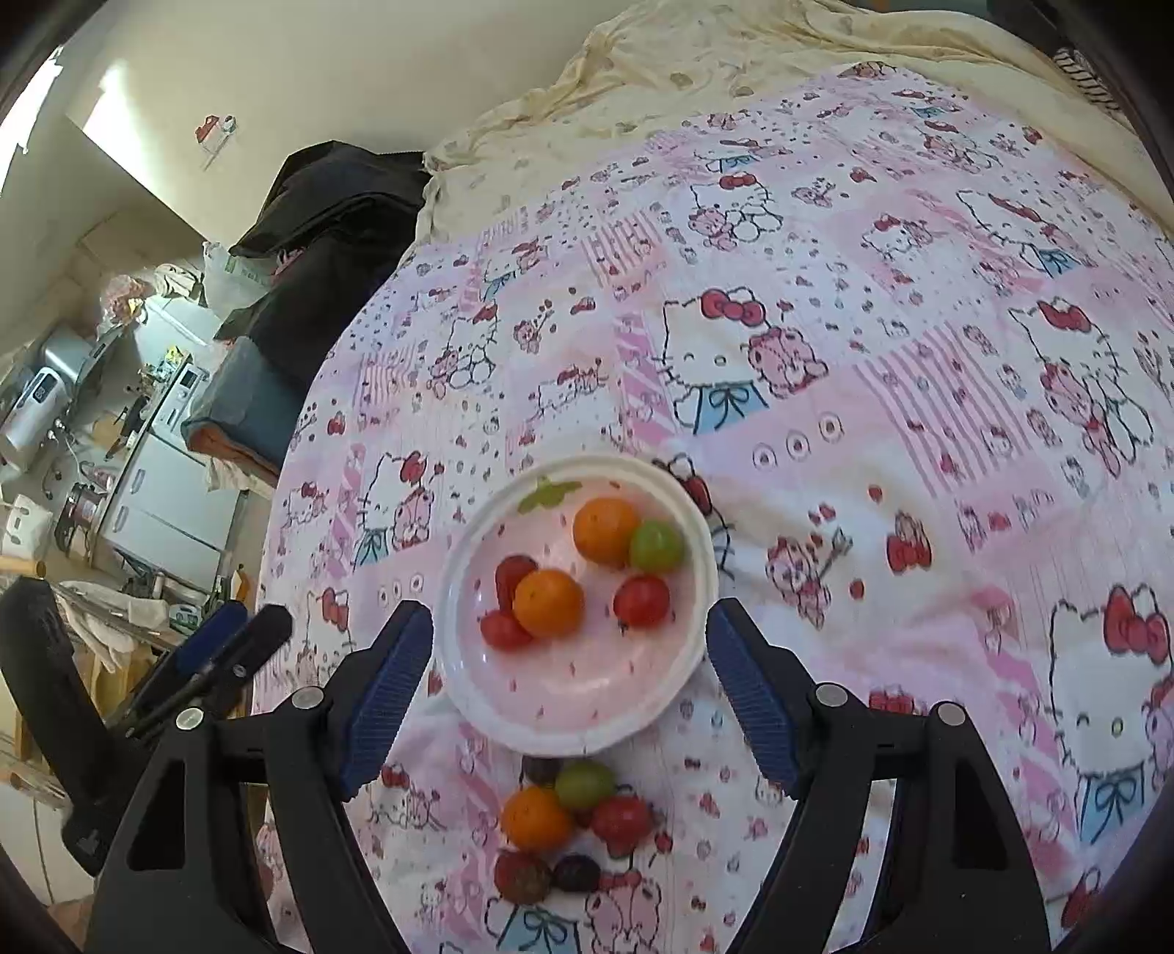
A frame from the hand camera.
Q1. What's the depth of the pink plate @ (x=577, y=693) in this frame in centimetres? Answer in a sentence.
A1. That's 25.9 centimeters.

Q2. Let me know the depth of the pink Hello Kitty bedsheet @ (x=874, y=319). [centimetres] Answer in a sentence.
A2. I'd estimate 23.7 centimeters.

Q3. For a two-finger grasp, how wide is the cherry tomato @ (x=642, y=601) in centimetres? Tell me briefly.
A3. 3.2 centimeters or so.

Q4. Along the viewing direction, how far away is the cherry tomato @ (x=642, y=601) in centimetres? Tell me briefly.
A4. Somewhere near 24.6 centimeters.

